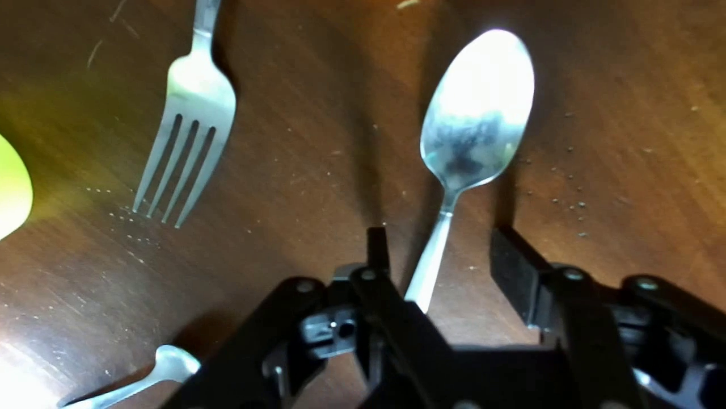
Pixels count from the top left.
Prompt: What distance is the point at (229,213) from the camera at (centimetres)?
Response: 18.2 centimetres

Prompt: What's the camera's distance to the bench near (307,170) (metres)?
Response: 0.169 metres

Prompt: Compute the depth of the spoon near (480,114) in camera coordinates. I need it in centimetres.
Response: 14.6 centimetres

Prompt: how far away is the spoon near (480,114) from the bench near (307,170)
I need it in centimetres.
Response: 7.0 centimetres

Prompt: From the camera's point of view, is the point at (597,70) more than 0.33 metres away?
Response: no

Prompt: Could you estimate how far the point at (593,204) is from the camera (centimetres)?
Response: 15.9 centimetres

